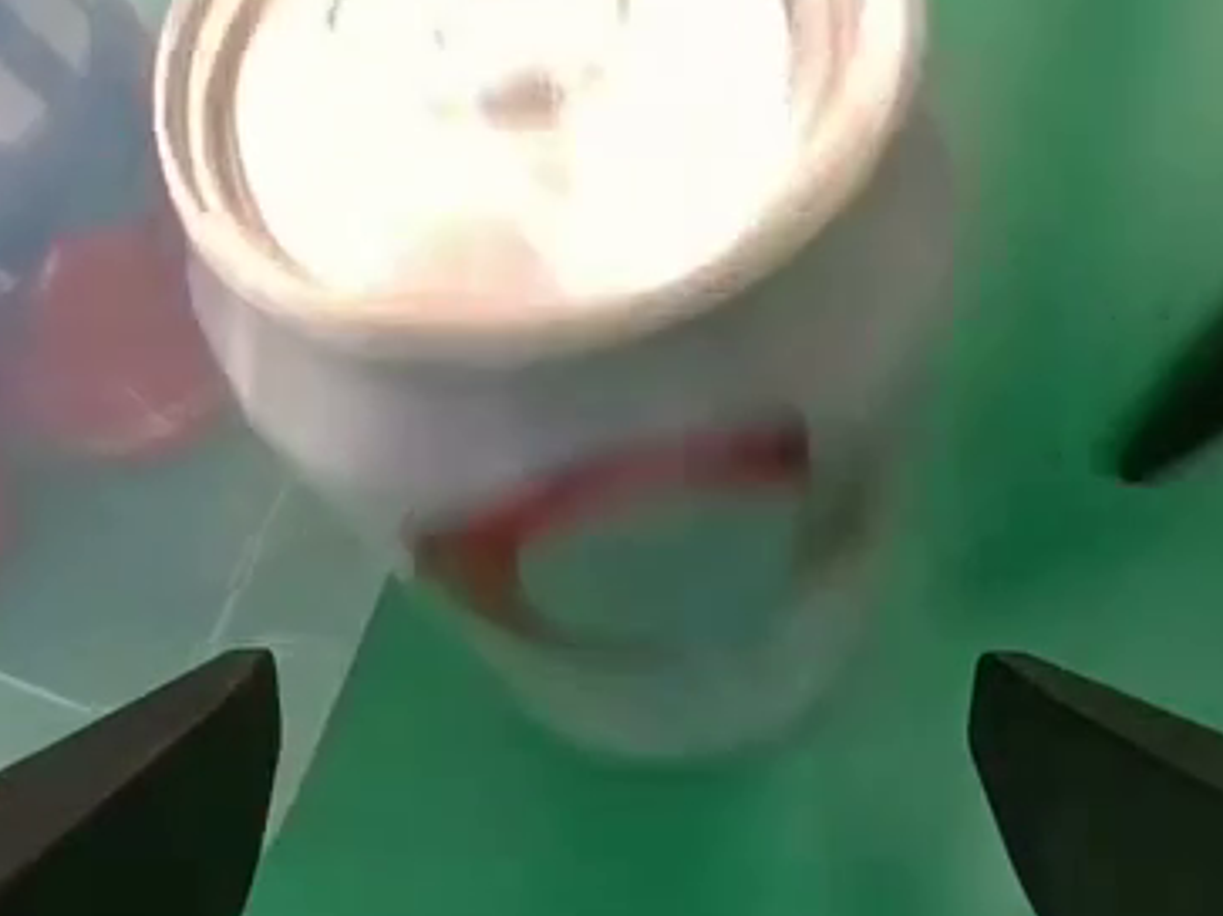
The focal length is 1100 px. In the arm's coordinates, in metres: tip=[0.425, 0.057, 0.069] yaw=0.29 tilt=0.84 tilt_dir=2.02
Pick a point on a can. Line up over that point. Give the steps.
Can: at (557, 331)
Spot straight below the gripper: (678, 822)
Error right in the image: about 0.001 m
Error up in the image: about 0.008 m
Image right, in the arm's axes = (cos(yaw), sin(yaw)) = (cos(0.29), sin(0.29)) = (0.958, 0.286)
Image up, in the arm's axes = (-sin(yaw), cos(yaw)) = (-0.286, 0.958)
Move = error right * image right + error up * image up = 0.001 * (0.958, 0.286) + 0.008 * (-0.286, 0.958) = (-0.001, 0.008) m
New position = tip + move = (0.425, 0.057) + (-0.001, 0.008) = (0.424, 0.065) m
Distance to move = sqrt((-0.001)^2 + 0.008^2) = 0.008 m
Lined up already (within 0.02 m)? 0.008 < 0.02, so yes
